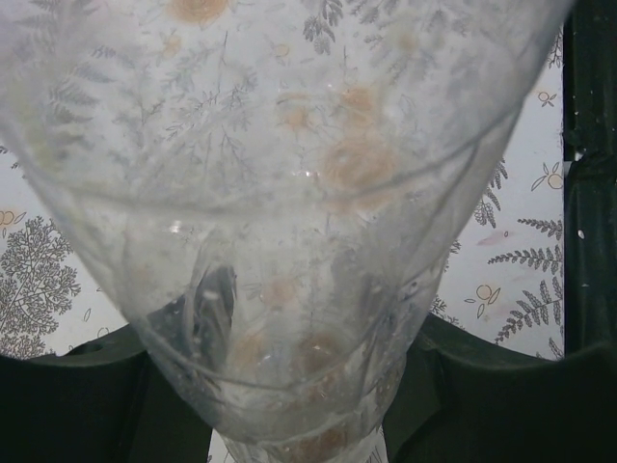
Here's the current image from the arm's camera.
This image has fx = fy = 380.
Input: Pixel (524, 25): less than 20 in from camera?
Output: Yes.
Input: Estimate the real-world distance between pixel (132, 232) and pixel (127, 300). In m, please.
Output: I get 0.040 m.
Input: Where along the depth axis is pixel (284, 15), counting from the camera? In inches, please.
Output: It's about 9.7 in away.
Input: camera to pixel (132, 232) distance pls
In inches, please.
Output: Around 8.8 in.
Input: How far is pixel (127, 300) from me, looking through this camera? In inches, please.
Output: 8.4 in or so.
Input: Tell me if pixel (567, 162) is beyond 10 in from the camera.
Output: No.
